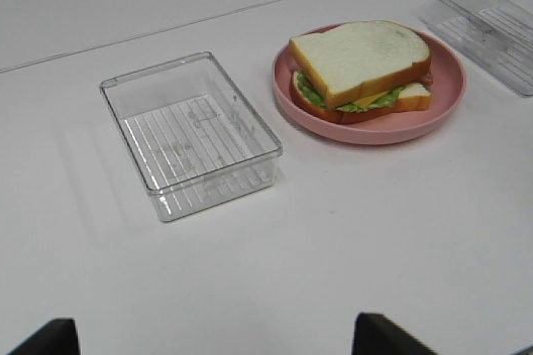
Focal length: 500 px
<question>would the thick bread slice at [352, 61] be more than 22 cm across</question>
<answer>no</answer>
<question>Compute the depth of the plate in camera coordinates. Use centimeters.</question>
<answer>Maybe 53.4 cm.</answer>
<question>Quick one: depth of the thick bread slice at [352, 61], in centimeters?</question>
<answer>Maybe 53.1 cm.</answer>
